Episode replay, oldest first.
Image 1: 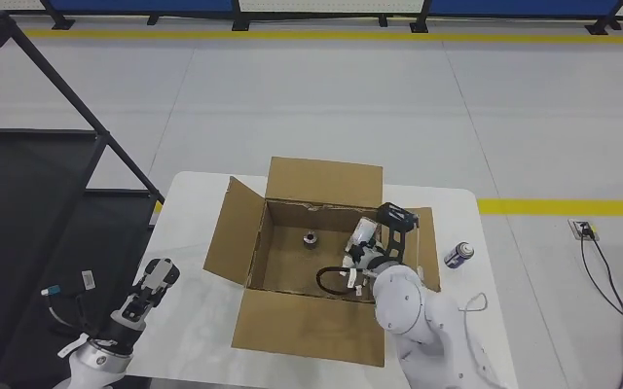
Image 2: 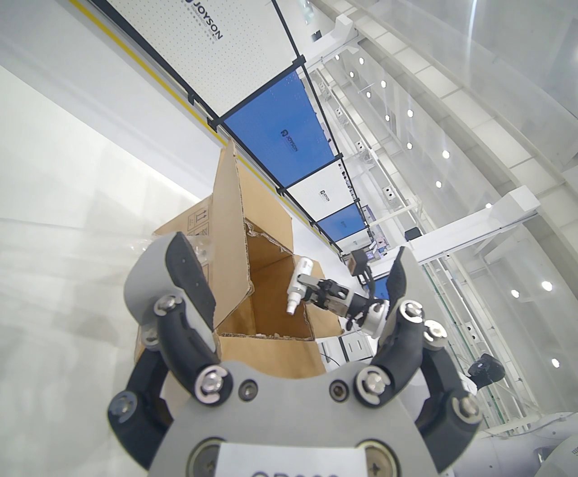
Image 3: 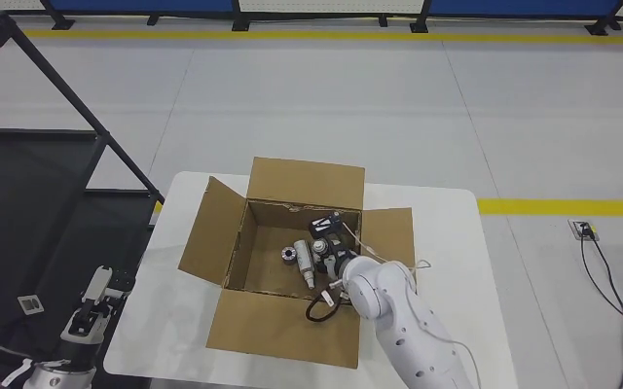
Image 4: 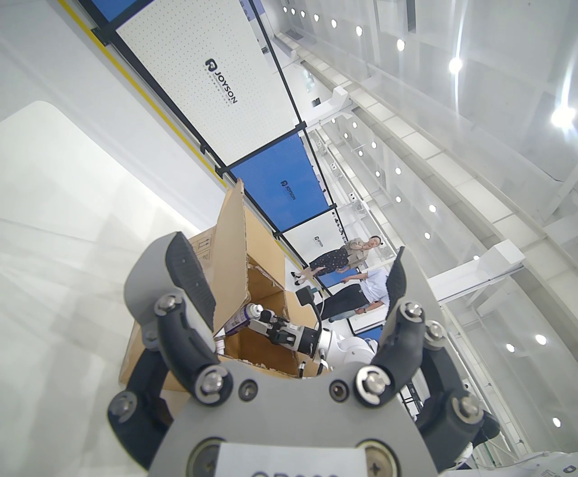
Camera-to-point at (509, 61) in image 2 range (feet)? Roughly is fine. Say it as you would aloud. ten feet
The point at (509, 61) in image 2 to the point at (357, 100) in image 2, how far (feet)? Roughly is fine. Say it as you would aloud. fourteen feet
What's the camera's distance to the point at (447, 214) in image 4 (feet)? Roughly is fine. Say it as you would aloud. eighteen feet
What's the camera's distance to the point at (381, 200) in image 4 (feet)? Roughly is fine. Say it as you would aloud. twenty-four feet
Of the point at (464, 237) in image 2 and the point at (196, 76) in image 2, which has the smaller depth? the point at (196, 76) in image 2
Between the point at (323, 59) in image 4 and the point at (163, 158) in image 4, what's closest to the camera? the point at (163, 158) in image 4
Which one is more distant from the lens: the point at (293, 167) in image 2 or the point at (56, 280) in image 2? the point at (293, 167) in image 2
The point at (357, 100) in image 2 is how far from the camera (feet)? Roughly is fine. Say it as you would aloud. twenty-two feet
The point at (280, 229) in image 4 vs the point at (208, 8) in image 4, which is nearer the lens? the point at (208, 8) in image 4
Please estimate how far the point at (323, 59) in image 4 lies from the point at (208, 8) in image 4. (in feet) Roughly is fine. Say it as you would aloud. twenty-four feet
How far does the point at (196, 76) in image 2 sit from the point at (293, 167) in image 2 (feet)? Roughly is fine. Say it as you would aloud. five feet
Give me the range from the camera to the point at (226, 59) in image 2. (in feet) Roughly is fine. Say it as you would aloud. six feet
